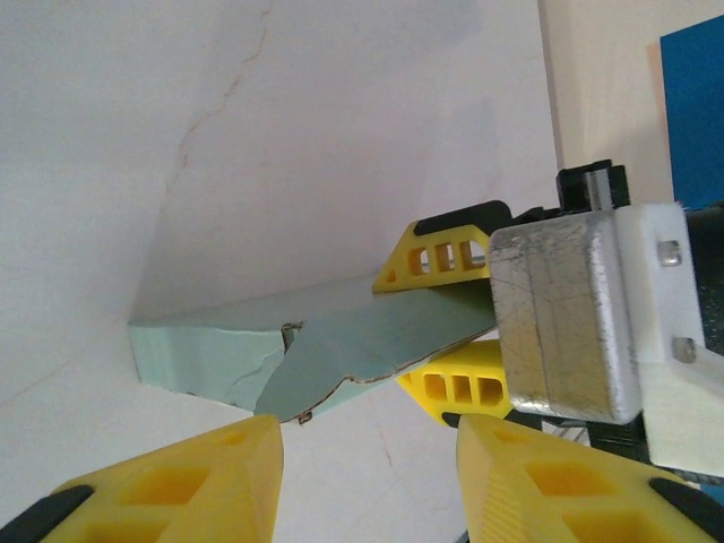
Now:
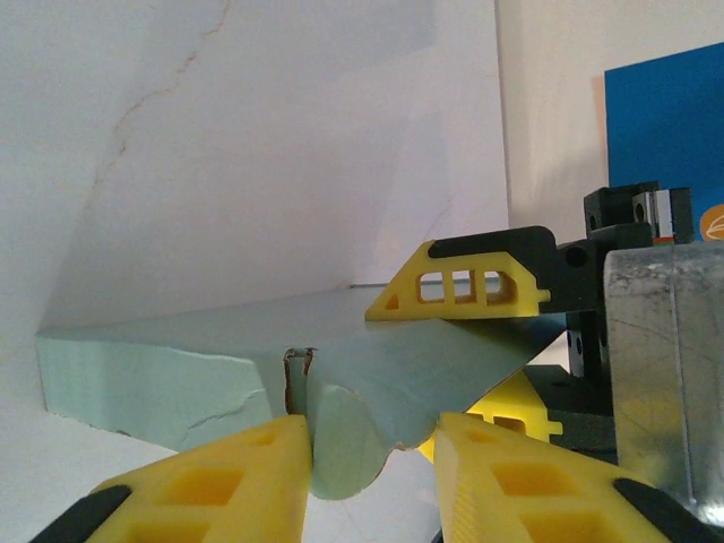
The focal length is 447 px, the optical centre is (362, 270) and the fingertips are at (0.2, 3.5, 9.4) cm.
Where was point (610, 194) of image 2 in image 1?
[568, 174]
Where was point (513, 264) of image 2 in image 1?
[477, 234]
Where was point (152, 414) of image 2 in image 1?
[206, 378]
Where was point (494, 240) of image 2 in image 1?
[463, 215]
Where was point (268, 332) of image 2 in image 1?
[300, 309]
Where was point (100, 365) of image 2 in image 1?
[169, 345]
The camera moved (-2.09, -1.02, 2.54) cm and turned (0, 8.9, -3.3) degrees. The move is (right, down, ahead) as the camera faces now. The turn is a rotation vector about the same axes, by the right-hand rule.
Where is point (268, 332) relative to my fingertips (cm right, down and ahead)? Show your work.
Match in image 1: (300, 309)
Lens distortion: small
Corrected for the turn = (300, 309) rotated by (0, -8.9, 3.3) degrees = (225, 305)
Parallax in x = 225 − 268 = -43 px
Pixels from centre = 225 − 362 = -137 px
Depth = (focal length × move right − pixels from centre × move ahead) / parallax = (447 × (-2.09) − (-137) × 2.54) / (-43) = (-934.23 − (-347.98)) / (-43) = -586.25 / (-43) = 13.6 cm
Right of the camera = (x − centre x) × depth / focal length = (268 − 362) × 13.6 / 447 = -2.9 cm
Down from the camera = (y − centre y) × depth / focal length = (332 − 270) × 13.6 / 447 = 1.9 cm
From the fingertips = (right, down, depth) − fingertips = (-2.9, 1.9, 13.6) − (0.2, 3.5, 9.4) = (-3.1, -1.6, 4.2) cm
Between the fingers? no
